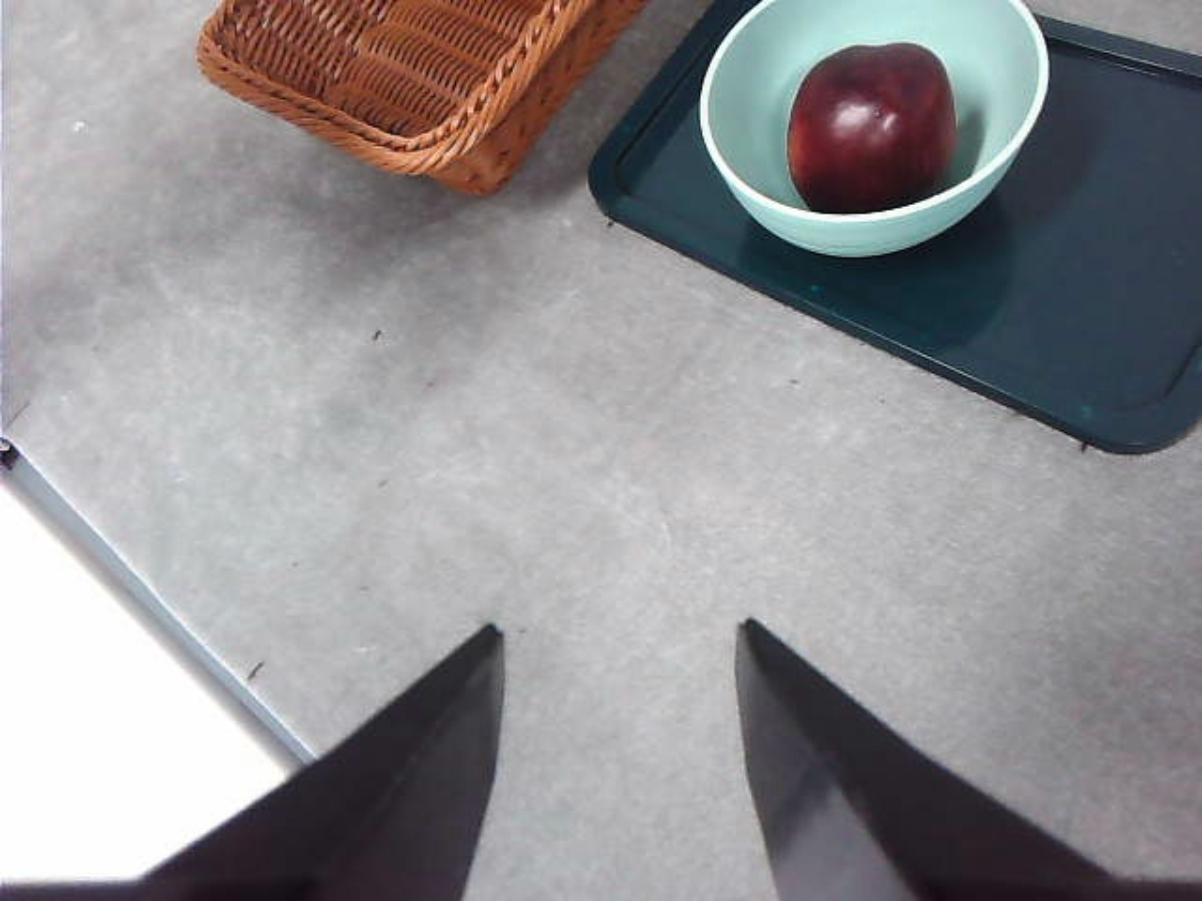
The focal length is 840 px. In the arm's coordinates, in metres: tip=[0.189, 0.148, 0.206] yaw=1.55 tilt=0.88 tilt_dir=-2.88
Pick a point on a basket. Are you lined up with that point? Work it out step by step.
Basket: pixel (440, 89)
Going straight down, the gripper lands at: (792, 776)
Gap right in the picture ≈ -0.147 m
Gap up in the picture ≈ 0.333 m
Picture right, in the arm's axes = (cos(yaw), sin(yaw)) = (cos(1.55), sin(1.55)) = (0.021, 1.000)
Picture up, in the arm's axes = (-sin(yaw), cos(yaw)) = (-1.000, 0.021)
Move = gap right × picture right + gap up × picture up = -0.147 × (0.021, 1.000) + 0.333 × (-1.000, 0.021) = (-0.336, -0.140) m
Target = tip + move = (0.189, 0.148) + (-0.336, -0.140) = (-0.147, 0.008) m
Length of the move = √((-0.336)² + (-0.140)²) = 0.364 m
Lined up (within 0.02 m)? 0.364 ≥ 0.02, so no
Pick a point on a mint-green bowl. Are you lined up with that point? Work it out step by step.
Mint-green bowl: pixel (990, 47)
Going straight down, the gripper lands at: (792, 776)
Gap right in the picture ≈ 0.100 m
Gap up in the picture ≈ 0.242 m
Picture right, in the arm's axes = (cos(yaw), sin(yaw)) = (cos(1.55), sin(1.55)) = (0.021, 1.000)
Picture up, in the arm's axes = (-sin(yaw), cos(yaw)) = (-1.000, 0.021)
Move = gap right × picture right + gap up × picture up = 0.100 × (0.021, 1.000) + 0.242 × (-1.000, 0.021) = (-0.240, 0.105) m
Target = tip + move = (0.189, 0.148) + (-0.240, 0.105) = (-0.051, 0.253) m
Length of the move = √((-0.240)² + 0.105²) = 0.262 m
Lined up (within 0.02 m)? 0.262 ≥ 0.02, so no
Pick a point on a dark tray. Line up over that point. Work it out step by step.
Dark tray: pixel (1058, 301)
Going straight down, the gripper lands at: (792, 776)
Gap right in the picture ≈ 0.112 m
Gap up in the picture ≈ 0.160 m
Picture right, in the arm's axes = (cos(yaw), sin(yaw)) = (cos(1.55), sin(1.55)) = (0.021, 1.000)
Picture up, in the arm's axes = (-sin(yaw), cos(yaw)) = (-1.000, 0.021)
Move = gap right × picture right + gap up × picture up = 0.112 × (0.021, 1.000) + 0.160 × (-1.000, 0.021) = (-0.158, 0.115) m
Target = tip + move = (0.189, 0.148) + (-0.158, 0.115) = (0.031, 0.263) m
Length of the move = √((-0.158)² + 0.115²) = 0.195 m
Lined up already (within 0.02 m)? 0.195 ≥ 0.02, so no
